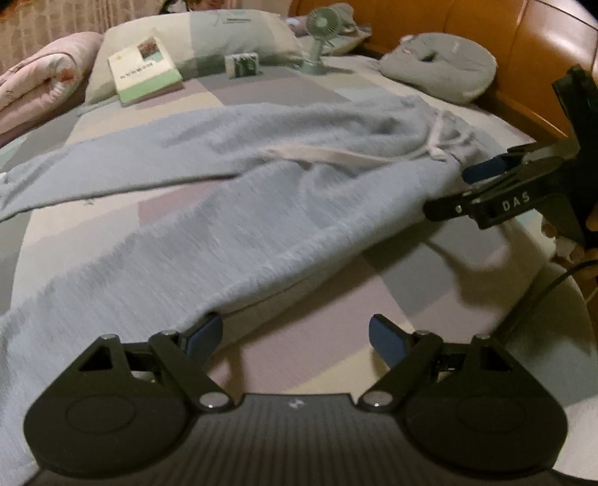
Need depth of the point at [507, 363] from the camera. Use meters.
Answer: That's 0.066 m.
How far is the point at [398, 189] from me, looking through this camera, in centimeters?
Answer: It's 22.2 cm away.
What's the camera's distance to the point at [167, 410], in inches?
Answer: It's roughly 2.1 in from the lens.
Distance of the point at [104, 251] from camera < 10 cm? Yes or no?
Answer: no
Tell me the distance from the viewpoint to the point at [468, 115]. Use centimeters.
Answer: I'd say 53.6 cm.
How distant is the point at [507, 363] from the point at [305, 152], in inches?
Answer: Somewhere around 9.9 in.
